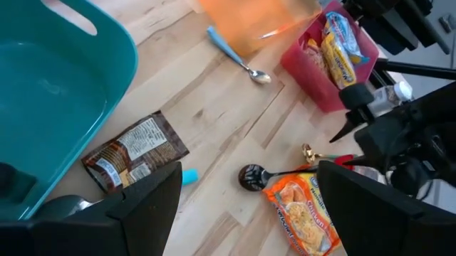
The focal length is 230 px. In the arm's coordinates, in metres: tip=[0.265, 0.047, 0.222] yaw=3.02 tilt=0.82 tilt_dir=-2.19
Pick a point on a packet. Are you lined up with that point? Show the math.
Packet: at (147, 146)
Spot straight below the gripper: (158, 197)
Gap right in the picture ≈ -0.022 m
Gap up in the picture ≈ 0.067 m
Picture right, in the arm's axes = (cos(yaw), sin(yaw)) = (cos(3.02), sin(3.02)) = (-0.993, 0.121)
Picture up, in the arm's axes = (-sin(yaw), cos(yaw)) = (-0.121, -0.993)
Move = gap right · picture right + gap up · picture up = -0.022 · (-0.993, 0.121) + 0.067 · (-0.121, -0.993) = (0.014, -0.069) m
Target = tip + move = (0.265, 0.047) + (0.014, -0.069) = (0.279, -0.022) m
Length of the move = √(0.014² + (-0.069)²) = 0.070 m
Lined up (within 0.02 m)? 0.070 ≥ 0.02, so no
